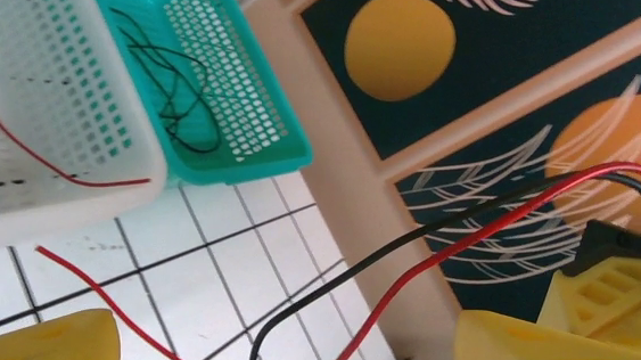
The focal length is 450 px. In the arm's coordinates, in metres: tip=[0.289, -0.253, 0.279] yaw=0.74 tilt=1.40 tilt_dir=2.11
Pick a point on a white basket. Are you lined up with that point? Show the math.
White basket: at (13, 23)
Going straight down, the gripper lands: below the picture
Gap right in the picture ~ -0.094 m
Gap up in the picture ~ 0.318 m
Picture right, in the arm's axes = (cos(yaw), sin(yaw)) = (cos(0.74), sin(0.74)) = (0.738, 0.674)
Picture up, in the arm's axes = (-sin(yaw), cos(yaw)) = (-0.674, 0.738)
Move = gap right * picture right + gap up * picture up = -0.094 * (0.738, 0.674) + 0.318 * (-0.674, 0.738) = (-0.284, 0.171) m
New position = tip + move = (0.289, -0.253) + (-0.284, 0.171) = (0.005, -0.082) m
Length of the move = sqrt((-0.284)**2 + 0.171**2) = 0.332 m
Lined up (within 0.02 m)? 0.332 >= 0.02, so no
